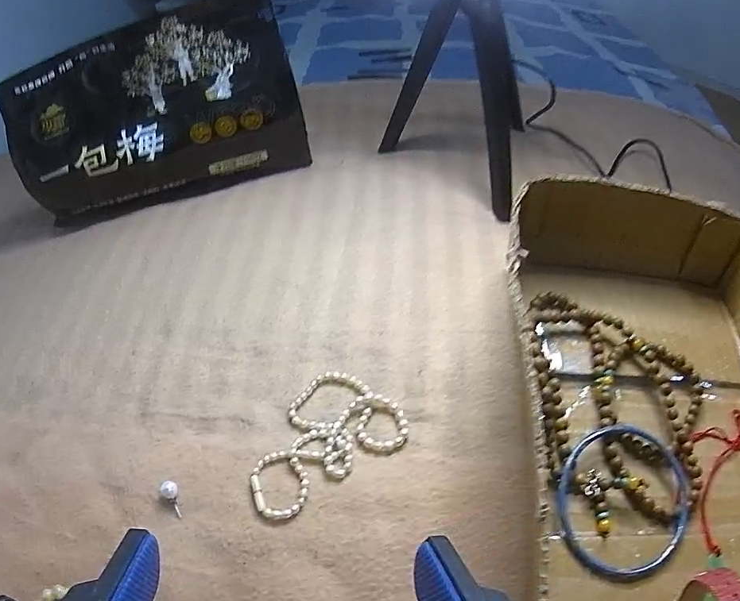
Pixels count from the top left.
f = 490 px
> Which one is more distant from the lens: the spot at pixel [216, 453] or the spot at pixel [595, 71]?
The spot at pixel [595, 71].
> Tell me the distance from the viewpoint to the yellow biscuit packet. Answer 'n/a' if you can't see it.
n/a
> Give a pixel on the black snack bag, and its distance along the optical axis in metres. Answer 'n/a' if you can't see it.
[156, 113], 0.335 m
> Of the spot at pixel [272, 235] and the earring, which has the smaller depth? Answer 'n/a' if you can't see it.
The earring.
> How much distance separates the camera from the spot at pixel [384, 596]?
0.180 m.
> Between the black tripod at [492, 71] and the spot at pixel [583, 293], what's the distance? Answer 'n/a' if you can't see it.
0.154 m.
